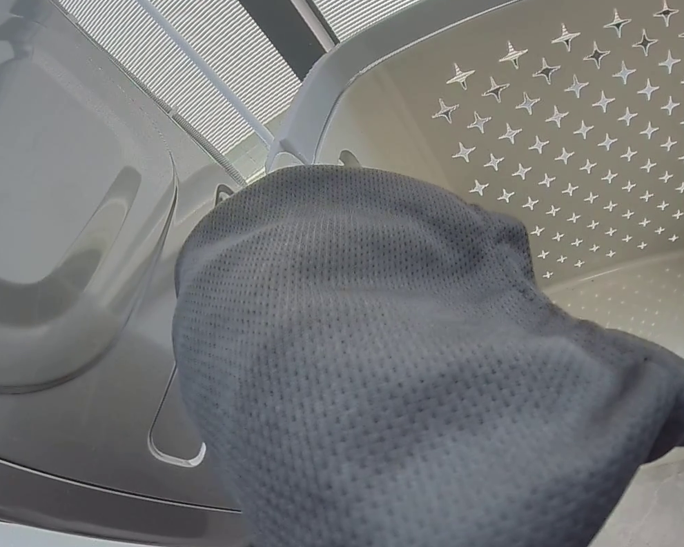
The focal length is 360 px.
Checking the surface at (309, 232) against the surface at (225, 14), the farther from the camera turns out to be the surface at (225, 14).
The surface at (661, 322) lies at roughly 0.297 metres from the camera.
The actual distance between the surface at (137, 442) and the surface at (436, 58) is close to 0.319 metres.
The surface at (436, 58) appears at a camera distance of 0.224 metres.
Looking at the surface at (219, 172) and the surface at (137, 442), the one further back is the surface at (219, 172).
